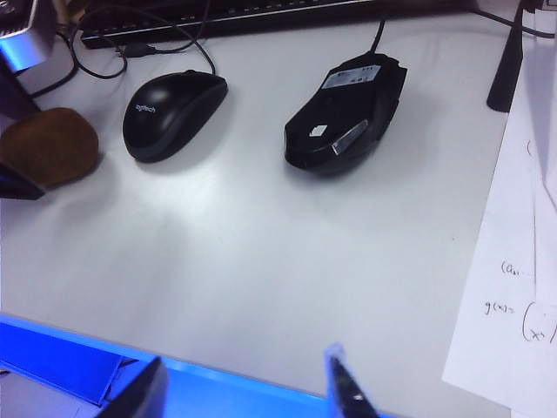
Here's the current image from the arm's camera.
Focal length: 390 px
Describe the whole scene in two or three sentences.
A pale desktop holds two black corded mice, one of them turned with its underside up. A keyboard edge and some cables run along the top, and a rounded brown object sits at the left. White paper with handwritten maths lies on the right, and a bright blue edge runs along the bottom.
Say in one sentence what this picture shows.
Two black corded computer mice lie on a pale desk, with a rounded brown object to the left and paper with handwriting to the right.
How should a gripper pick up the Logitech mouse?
Grip its sides gently, minding the cord.
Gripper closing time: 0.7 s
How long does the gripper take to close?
The gripper takes 0.7 s to close.
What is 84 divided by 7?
12
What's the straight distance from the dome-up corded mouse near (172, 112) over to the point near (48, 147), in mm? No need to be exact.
98
